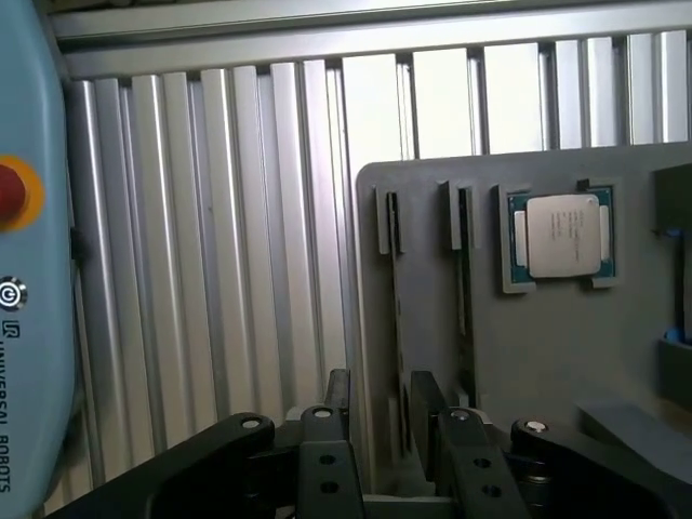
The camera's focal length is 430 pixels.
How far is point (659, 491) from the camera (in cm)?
7.5
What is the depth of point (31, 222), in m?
0.209
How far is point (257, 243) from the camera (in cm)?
24.9
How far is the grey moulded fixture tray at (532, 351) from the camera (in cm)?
23.9
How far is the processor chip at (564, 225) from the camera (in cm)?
22.3
